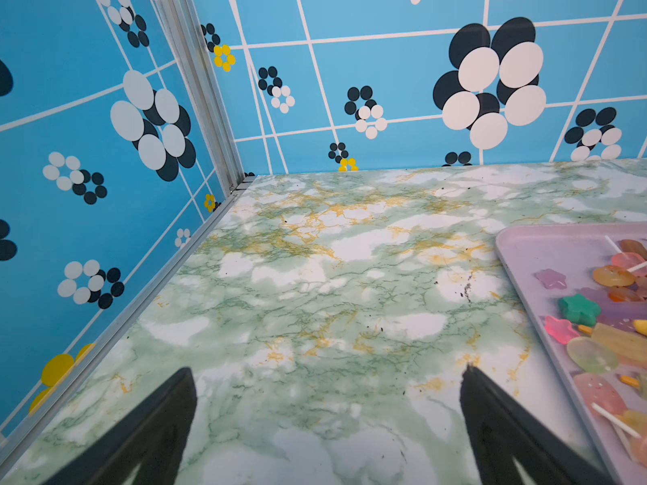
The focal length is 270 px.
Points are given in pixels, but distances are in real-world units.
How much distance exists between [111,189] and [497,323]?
16.54 inches

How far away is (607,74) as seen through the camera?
0.381 m

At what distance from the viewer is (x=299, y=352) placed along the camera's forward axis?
228 mm

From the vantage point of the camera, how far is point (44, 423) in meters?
0.235

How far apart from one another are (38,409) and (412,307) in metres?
0.345

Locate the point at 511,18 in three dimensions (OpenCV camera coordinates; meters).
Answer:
(0.259, -0.290, 0.361)

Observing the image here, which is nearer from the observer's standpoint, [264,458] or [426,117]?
[264,458]

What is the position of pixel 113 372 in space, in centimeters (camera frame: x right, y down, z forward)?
(-17.8, 10.3, 23.5)

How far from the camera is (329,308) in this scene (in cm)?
25.7

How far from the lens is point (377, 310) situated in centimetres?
24.9

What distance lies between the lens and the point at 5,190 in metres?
0.227

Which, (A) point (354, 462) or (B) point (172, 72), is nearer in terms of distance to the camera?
(A) point (354, 462)

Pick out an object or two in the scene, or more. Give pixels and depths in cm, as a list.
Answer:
- tray [530,251]: 27.7 cm

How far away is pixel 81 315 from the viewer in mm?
287

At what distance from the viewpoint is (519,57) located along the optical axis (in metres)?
0.386

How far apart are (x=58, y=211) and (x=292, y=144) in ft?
1.144

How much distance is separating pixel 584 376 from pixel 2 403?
1.443 feet
